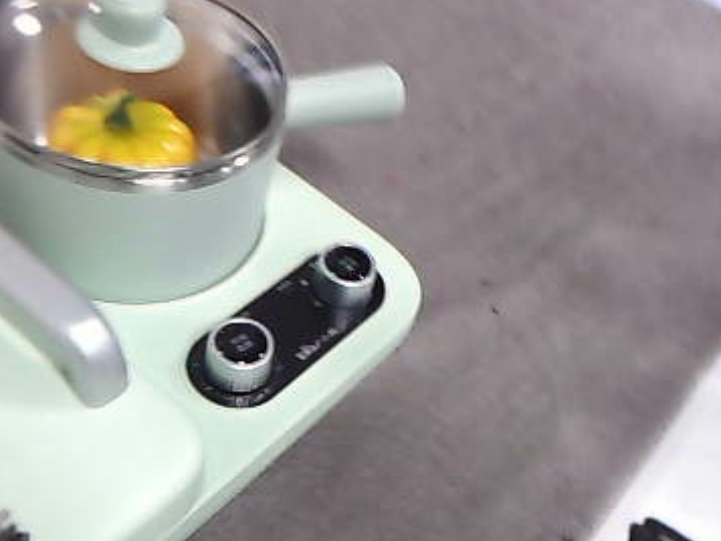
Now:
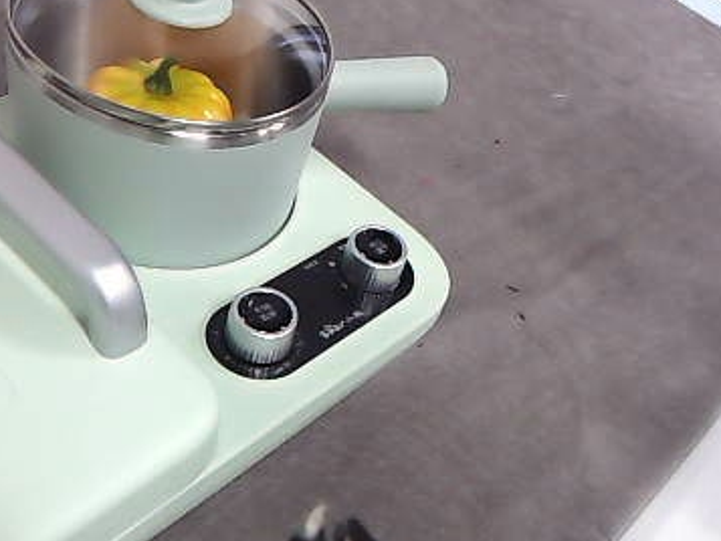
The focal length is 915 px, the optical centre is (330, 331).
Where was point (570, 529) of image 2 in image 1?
[552, 522]
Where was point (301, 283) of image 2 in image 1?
[275, 307]
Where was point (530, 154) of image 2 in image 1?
[494, 139]
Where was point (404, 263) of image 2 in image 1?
[375, 276]
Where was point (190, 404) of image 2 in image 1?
[175, 445]
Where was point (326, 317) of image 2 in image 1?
[302, 338]
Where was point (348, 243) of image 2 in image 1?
[318, 261]
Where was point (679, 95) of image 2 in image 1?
[640, 63]
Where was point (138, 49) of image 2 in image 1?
[94, 89]
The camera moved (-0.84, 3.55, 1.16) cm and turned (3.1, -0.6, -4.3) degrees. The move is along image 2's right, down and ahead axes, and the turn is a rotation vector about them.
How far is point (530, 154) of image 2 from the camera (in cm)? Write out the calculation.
Match in image 1: (494, 139)
Lens distortion: small
Corrected for the turn = (494, 139) rotated by (-3.1, 0.6, 4.3) degrees = (514, 203)
Parallax in y = 203 - 154 = 49 px
Pixels from centre = 203 - 331 = -128 px
Depth = (focal length × move down - pixels from centre × move ahead) / parallax = (915 × 3.55 - (-128) × 1.16) / 49 = (3248.25 - (-148.48)) / 49 = 3396.73 / 49 = 69.3 cm
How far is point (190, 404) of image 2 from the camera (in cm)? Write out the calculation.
Match in image 1: (175, 445)
Lens distortion: small
Corrected for the turn = (175, 445) rotated by (-3.1, 0.6, 4.3) degrees = (174, 484)
Parallax in y = 484 - 404 = 80 px
Pixels from centre = 484 - 331 = 153 px
Depth = (focal length × move down - pixels from centre × move ahead) / parallax = (915 × 3.55 - 153 × 1.16) / 80 = (3248.25 - 177.48) / 80 = 3070.77 / 80 = 38.4 cm
